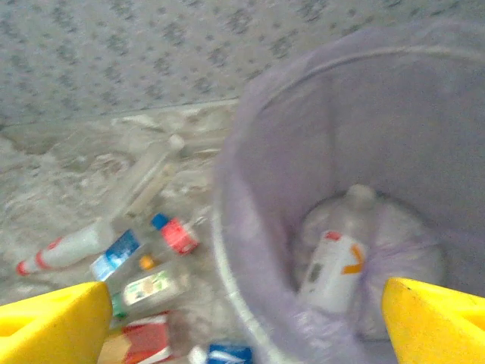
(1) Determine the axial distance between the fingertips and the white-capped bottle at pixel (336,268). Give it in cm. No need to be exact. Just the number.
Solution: 22
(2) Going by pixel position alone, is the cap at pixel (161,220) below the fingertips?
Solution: no
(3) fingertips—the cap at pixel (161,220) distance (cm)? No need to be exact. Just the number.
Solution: 44
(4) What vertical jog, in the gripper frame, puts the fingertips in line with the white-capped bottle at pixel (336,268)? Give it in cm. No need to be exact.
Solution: down: 19
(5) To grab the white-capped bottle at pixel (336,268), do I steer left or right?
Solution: right
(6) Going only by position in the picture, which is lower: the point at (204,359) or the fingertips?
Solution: the point at (204,359)
